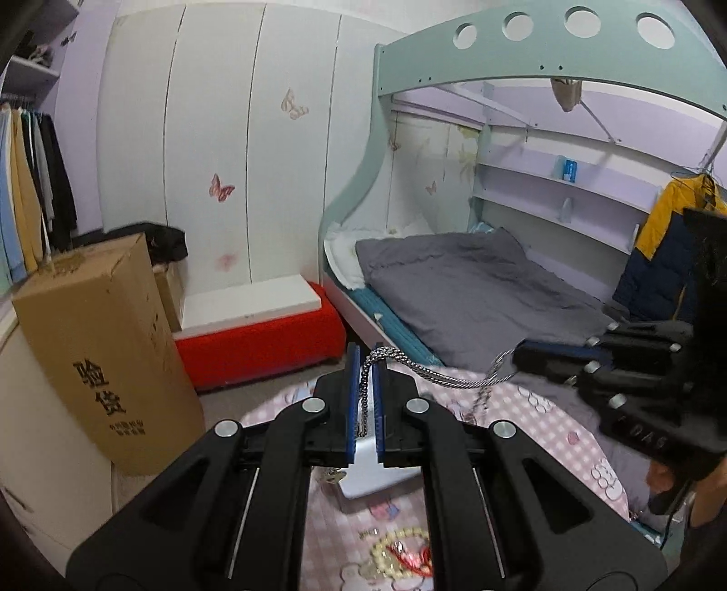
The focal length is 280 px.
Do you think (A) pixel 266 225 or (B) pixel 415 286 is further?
(A) pixel 266 225

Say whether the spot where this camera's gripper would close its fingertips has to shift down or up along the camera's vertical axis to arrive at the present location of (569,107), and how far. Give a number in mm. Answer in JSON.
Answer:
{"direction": "up", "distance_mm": 570}

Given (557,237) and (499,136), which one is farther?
(499,136)

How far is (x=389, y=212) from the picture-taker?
5.220 ft

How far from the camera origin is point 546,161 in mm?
1317

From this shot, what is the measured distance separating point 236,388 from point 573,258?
192.7cm

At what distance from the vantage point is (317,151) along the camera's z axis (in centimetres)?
124.8

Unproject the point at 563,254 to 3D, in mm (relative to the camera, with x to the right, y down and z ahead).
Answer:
(1176, -154, 1375)

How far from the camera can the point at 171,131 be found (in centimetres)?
86.4

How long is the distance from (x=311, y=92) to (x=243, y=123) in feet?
1.162

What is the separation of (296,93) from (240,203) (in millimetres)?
583

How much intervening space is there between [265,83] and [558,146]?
1632mm

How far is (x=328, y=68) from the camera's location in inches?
42.36

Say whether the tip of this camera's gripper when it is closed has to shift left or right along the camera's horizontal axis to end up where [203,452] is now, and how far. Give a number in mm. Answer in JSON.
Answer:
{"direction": "left", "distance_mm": 41}

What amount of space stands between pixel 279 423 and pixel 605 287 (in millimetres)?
1702

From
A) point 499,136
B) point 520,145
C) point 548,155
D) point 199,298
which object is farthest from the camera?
point 499,136

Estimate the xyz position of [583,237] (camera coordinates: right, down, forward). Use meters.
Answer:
(1.223, -0.242, 1.219)

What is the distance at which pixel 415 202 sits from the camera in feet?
5.422

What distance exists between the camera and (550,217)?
4.396ft

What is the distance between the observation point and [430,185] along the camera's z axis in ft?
5.422

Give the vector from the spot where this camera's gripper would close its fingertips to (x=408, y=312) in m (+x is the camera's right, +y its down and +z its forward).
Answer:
(0.156, 0.081, 0.898)

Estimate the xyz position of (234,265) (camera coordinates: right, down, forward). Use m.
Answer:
(-0.645, -0.075, 1.274)

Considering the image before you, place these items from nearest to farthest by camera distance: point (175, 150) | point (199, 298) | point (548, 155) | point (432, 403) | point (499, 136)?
point (432, 403), point (175, 150), point (199, 298), point (548, 155), point (499, 136)

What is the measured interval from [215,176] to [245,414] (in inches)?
41.31

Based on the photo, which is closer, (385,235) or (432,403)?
(432,403)

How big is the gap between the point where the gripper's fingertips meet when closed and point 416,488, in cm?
23.0

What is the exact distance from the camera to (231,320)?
105.2cm
